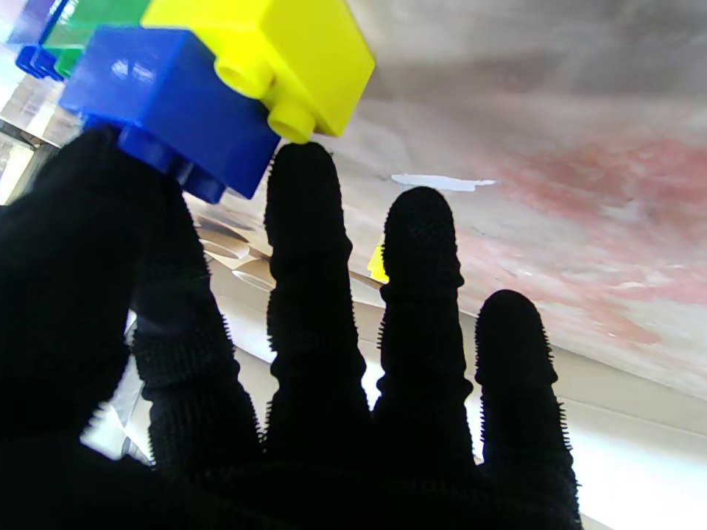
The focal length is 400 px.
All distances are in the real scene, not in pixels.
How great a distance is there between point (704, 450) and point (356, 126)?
0.404m

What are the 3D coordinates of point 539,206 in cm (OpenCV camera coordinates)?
(5.8, -1.8, 13.3)

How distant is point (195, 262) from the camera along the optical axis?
101mm

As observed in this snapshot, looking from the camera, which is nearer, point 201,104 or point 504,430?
point 201,104

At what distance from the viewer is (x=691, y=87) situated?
0.068m

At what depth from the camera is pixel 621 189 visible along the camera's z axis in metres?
0.105

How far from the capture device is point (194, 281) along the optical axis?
0.333 ft

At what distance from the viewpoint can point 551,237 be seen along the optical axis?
15.4 centimetres

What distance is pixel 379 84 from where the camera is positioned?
9.9 centimetres

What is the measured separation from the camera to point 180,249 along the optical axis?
0.317 ft

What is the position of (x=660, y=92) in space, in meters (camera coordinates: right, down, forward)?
(0.051, -0.029, 0.072)

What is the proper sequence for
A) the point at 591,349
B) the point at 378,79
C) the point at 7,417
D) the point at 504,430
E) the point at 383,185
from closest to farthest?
the point at 7,417 < the point at 378,79 < the point at 504,430 < the point at 383,185 < the point at 591,349

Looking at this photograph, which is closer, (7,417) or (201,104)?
(7,417)

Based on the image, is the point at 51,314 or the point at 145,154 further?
the point at 145,154

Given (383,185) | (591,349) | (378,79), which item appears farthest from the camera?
(591,349)

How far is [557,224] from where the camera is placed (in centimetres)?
14.0

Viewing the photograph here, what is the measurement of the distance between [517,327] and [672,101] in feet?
0.241

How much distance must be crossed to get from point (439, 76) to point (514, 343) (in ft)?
0.266

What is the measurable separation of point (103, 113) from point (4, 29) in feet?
0.494

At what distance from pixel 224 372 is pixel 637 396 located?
1.309 ft

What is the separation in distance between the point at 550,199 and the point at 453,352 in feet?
0.177

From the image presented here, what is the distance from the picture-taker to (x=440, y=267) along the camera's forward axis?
0.116 meters

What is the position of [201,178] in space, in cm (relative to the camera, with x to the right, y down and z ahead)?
(-3.6, -2.0, 9.2)
